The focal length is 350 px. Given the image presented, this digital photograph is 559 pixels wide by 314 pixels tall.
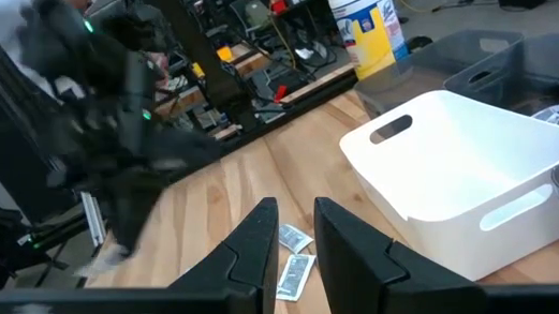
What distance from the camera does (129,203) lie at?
1.083 feet

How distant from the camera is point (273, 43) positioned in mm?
3970

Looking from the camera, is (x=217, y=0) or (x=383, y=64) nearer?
(x=383, y=64)

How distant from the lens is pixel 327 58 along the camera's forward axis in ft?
12.52

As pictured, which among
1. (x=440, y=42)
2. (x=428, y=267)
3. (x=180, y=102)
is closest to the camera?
(x=428, y=267)

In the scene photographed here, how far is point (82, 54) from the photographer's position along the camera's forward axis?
0.965ft

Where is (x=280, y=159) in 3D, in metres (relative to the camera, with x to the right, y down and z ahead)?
(0.002, 0.004, 0.646)

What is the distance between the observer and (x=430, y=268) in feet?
0.21

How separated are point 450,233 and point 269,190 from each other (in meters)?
0.34

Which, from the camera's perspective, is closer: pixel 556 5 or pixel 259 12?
pixel 556 5

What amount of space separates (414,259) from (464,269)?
9.76 inches

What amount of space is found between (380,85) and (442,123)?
0.549 feet

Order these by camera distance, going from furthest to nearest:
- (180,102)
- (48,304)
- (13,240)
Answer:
(180,102) > (13,240) > (48,304)

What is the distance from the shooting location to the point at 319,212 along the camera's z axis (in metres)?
0.10

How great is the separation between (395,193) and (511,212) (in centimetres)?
15.1

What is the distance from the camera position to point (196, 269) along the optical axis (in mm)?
64

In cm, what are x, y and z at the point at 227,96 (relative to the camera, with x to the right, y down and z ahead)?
(-10.5, -12.3, 71.9)

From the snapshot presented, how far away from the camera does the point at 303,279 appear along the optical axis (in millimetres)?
366

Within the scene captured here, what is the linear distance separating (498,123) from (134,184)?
34.8cm

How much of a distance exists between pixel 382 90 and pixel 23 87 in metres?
0.66

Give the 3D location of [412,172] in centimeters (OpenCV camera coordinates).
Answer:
(15.9, 1.8, 42.5)

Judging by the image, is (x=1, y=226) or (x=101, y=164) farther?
(x=1, y=226)

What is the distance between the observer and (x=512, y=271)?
0.28m
